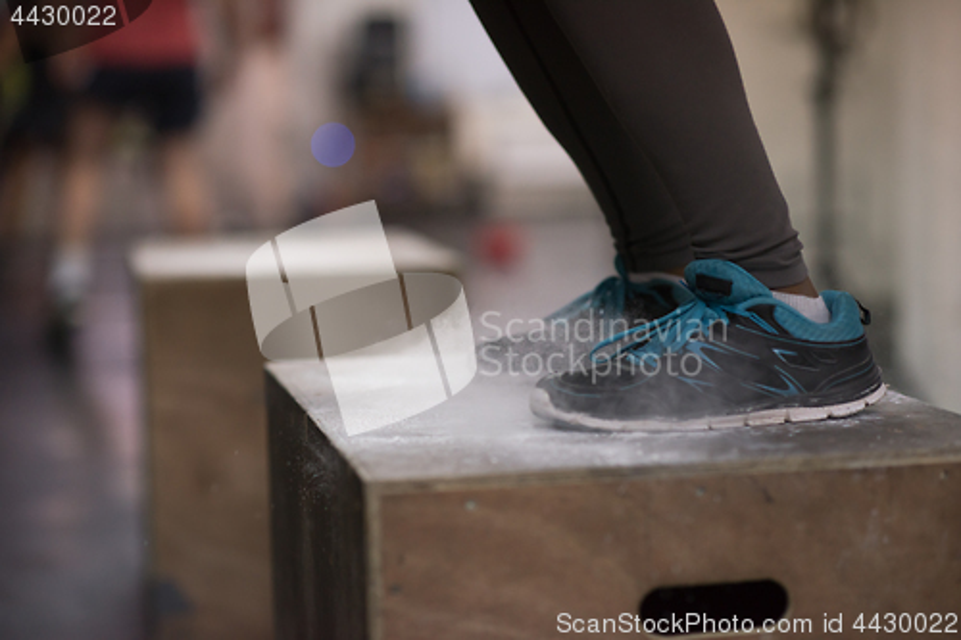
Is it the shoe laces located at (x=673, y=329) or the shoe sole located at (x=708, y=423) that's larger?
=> the shoe sole
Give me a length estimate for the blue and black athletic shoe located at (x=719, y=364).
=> Around 10.0 in long.
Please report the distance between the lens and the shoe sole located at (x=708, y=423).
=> I'd estimate 45.5 in.
